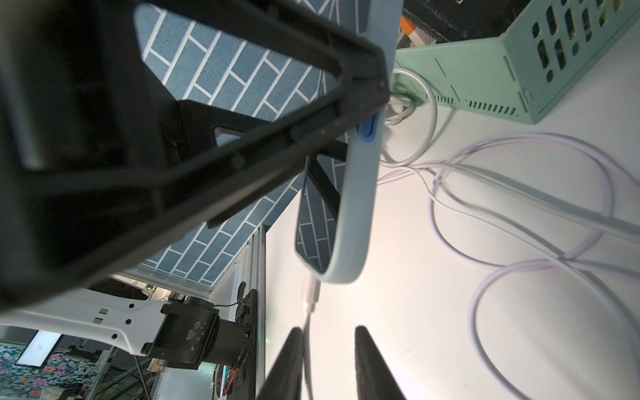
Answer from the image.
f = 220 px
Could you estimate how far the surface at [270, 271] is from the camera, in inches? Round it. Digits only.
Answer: 19
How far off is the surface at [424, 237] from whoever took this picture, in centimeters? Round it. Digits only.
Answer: 23
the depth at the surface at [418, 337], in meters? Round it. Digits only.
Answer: 0.19
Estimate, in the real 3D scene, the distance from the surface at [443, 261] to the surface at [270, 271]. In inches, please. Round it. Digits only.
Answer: 14
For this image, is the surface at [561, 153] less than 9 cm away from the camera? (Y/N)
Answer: N
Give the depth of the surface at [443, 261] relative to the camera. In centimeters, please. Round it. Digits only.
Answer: 21
